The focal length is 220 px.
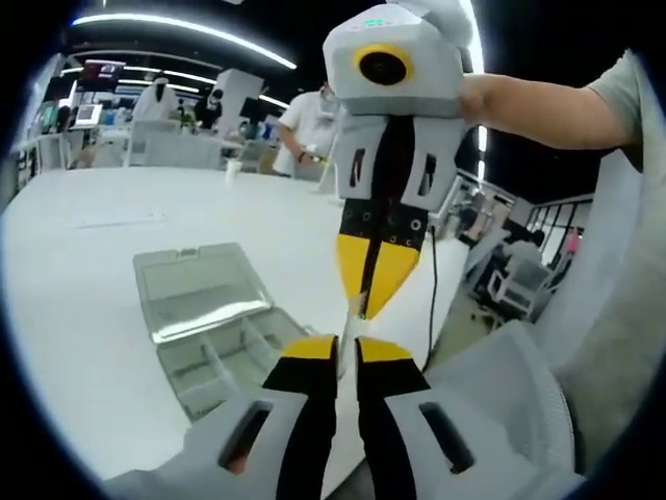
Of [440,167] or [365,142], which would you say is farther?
[365,142]

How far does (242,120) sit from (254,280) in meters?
4.149

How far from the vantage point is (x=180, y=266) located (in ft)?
0.733

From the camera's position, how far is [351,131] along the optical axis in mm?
135

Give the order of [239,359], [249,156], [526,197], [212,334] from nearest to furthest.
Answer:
[212,334] → [239,359] → [249,156] → [526,197]

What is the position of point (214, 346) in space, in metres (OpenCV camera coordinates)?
(-0.139, 0.113, 0.193)

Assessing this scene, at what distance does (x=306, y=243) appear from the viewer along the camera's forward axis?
0.577m

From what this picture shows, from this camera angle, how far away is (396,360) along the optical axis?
0.256 ft

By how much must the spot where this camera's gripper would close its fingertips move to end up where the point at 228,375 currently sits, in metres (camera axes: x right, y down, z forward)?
(-0.093, 0.062, 0.020)

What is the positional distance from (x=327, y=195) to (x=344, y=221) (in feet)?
3.774

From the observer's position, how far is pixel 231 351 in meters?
0.214

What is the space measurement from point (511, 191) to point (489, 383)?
5.908 meters

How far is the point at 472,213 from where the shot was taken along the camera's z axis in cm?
461.8

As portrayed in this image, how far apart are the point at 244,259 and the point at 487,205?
5653mm

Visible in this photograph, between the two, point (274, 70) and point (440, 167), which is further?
point (274, 70)

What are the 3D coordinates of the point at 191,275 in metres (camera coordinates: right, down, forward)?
(-0.187, 0.042, 0.228)

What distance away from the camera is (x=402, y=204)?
0.381ft

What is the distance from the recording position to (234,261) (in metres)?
0.283

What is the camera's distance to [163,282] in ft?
0.636

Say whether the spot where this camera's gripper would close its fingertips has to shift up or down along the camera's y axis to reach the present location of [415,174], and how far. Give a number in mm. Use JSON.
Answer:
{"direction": "up", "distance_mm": 88}

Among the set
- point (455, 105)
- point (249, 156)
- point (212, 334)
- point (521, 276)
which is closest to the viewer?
point (455, 105)

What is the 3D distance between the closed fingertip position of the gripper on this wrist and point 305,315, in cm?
22.4

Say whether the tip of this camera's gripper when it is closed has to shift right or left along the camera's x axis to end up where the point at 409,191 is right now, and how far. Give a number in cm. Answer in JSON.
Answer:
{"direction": "right", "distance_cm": 3.9}

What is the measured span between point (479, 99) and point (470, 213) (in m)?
5.431

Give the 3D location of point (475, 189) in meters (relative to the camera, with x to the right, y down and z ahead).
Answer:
(3.393, -1.354, 4.808)

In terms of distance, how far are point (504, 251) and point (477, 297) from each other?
70.4 cm

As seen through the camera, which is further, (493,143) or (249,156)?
(493,143)
